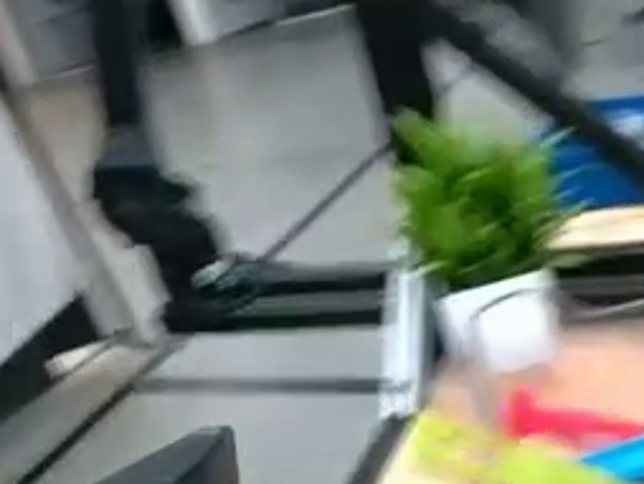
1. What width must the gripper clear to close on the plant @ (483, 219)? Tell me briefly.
The plant @ (483, 219): about 8.7cm.
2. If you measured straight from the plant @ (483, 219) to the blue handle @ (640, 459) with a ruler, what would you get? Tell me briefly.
~17.7cm
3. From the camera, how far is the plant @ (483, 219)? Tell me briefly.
46.2cm or so.
